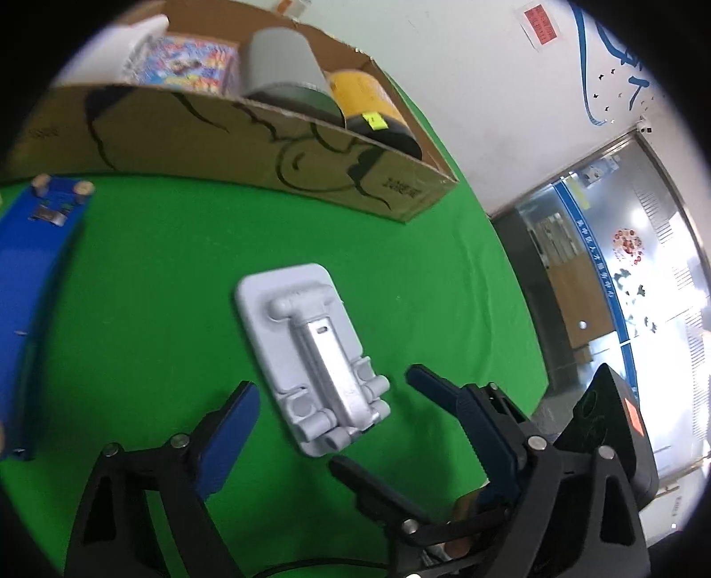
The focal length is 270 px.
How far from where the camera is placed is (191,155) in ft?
0.40

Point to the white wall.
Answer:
[444, 53]

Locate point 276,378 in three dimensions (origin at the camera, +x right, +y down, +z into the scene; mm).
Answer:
(-41, 37, 133)

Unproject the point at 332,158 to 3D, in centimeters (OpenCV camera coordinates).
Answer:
(-1.7, -10.3, 16.9)

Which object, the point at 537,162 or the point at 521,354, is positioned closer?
the point at 521,354

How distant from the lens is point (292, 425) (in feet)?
0.43

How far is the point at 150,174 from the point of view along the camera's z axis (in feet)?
0.40

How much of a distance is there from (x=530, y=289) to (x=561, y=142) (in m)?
1.29

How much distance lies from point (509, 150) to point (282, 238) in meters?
1.86

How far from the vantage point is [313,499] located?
12.8 cm

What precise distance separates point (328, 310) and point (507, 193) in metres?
2.36

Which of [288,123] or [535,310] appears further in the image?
[535,310]

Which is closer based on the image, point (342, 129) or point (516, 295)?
point (342, 129)

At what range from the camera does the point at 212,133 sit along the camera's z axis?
0.12m

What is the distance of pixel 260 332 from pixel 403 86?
1228mm

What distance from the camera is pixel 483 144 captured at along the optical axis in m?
1.30

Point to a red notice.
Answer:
[541,24]

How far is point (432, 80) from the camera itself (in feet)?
2.78

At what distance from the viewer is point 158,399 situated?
99 millimetres
